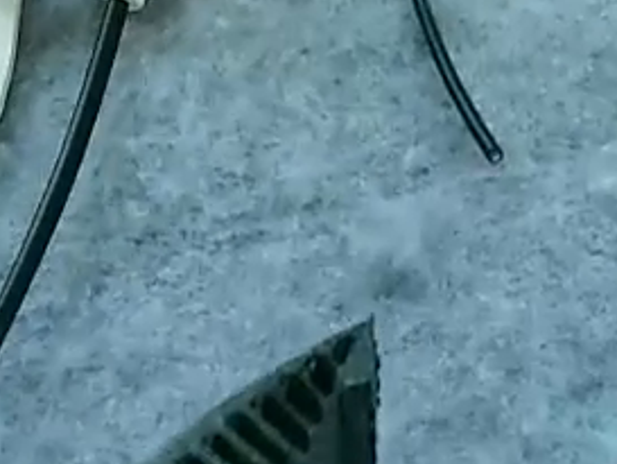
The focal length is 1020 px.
<question>How far is point column 502, row 381 from where the picture was taken? Report lengths in centimeters.</question>
<answer>about 19 centimeters</answer>
<question>Guess how far point column 276, row 82 is from the lens. Report lengths in centimeters.</question>
<answer>about 22 centimeters</answer>
<question>the camera and point column 545, row 338 less than 10 centimeters apart? Write 1 for yes and 0 for no.</question>
<answer>0</answer>
